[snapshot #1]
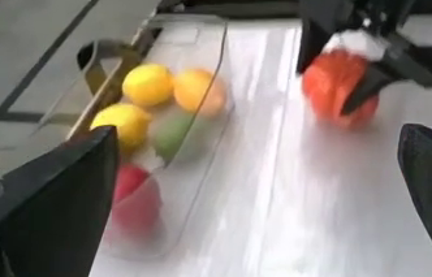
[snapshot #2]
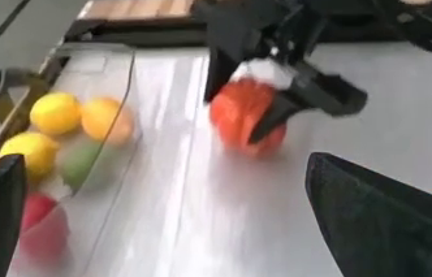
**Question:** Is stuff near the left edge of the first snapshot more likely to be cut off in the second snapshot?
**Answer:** yes

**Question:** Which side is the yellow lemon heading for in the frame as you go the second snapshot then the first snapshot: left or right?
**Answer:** right

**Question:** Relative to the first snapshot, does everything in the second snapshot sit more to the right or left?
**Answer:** left

